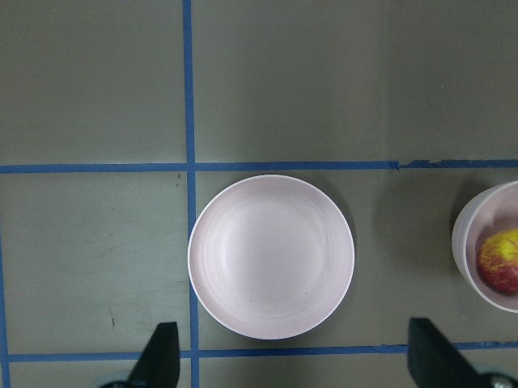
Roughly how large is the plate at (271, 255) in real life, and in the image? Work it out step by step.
Physical size ≈ 20.0 cm
Opposite edges: (188, 257), (354, 257)
Size in the image = 354 − 188 = 166 px
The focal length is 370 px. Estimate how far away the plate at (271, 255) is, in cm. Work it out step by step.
Depth = focal length × physical size / size in the image = 370 × 20.0 / 166 = 44.6 cm
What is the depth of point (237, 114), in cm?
46.0
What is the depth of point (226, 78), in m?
0.457
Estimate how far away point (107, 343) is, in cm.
47.8
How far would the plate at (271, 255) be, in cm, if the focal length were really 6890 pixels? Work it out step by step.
Depth = focal length × physical size / size in the image = 6890 × 20.0 / 166 = 830.1 cm
